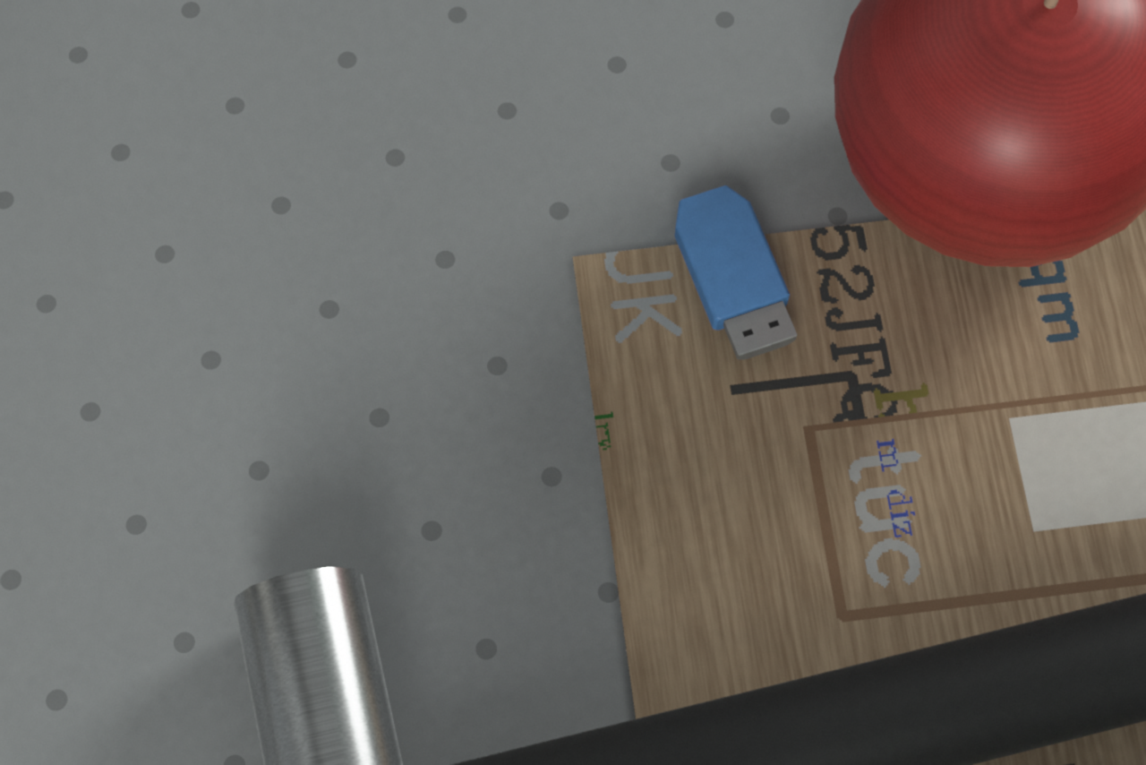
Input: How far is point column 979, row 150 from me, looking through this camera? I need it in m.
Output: around 0.377 m
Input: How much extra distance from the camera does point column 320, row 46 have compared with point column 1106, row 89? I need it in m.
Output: around 0.079 m
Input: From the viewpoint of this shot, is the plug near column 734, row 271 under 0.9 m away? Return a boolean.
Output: true
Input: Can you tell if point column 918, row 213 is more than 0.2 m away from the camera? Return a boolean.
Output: true
